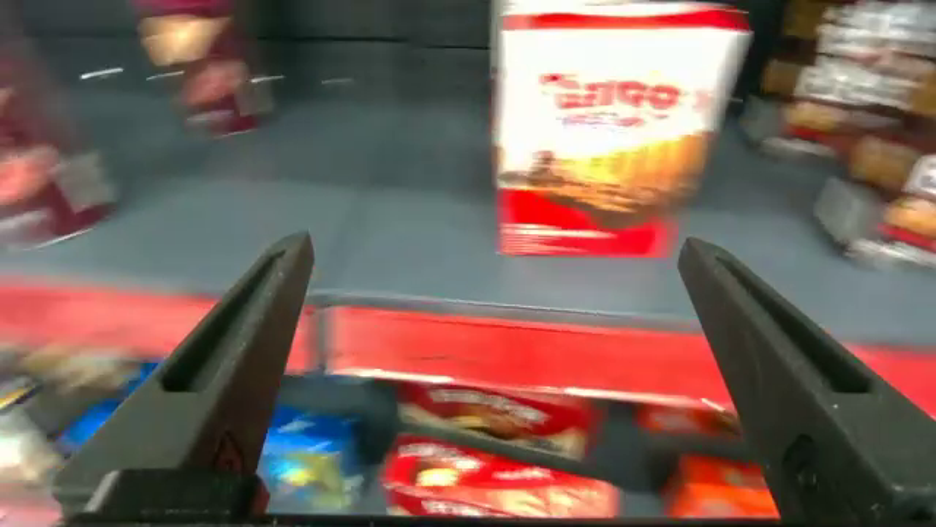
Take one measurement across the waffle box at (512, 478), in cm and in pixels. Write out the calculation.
Real size ≈ 24.0 cm
Edge pixels: (383, 474), (605, 482)
Size in pixels = √((605 - 383)² + (482 - 474)²) = 222 px
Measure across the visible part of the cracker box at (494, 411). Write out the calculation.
Real size ≈ 25.6 cm
Edge pixels: (400, 392), (593, 431)
Size in pixels = √((593 - 400)² + (431 - 392)²) = 197 px
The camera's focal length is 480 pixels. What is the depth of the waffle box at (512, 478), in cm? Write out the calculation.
Distance = focal length × real size / size in pixels = 480 × 24.0 / 222 = 51.9 cm
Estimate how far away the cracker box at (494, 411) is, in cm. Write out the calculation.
Distance = focal length × real size / size in pixels = 480 × 25.6 / 197 = 62.4 cm
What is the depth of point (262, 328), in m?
0.092
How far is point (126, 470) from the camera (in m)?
0.062
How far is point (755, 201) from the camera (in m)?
0.368
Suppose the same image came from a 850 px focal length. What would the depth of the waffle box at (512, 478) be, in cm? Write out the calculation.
Distance = focal length × real size / size in pixels = 850 × 24.0 / 222 = 91.9 cm
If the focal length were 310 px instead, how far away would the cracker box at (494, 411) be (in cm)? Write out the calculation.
Distance = focal length × real size / size in pixels = 310 × 25.6 / 197 = 40.3 cm
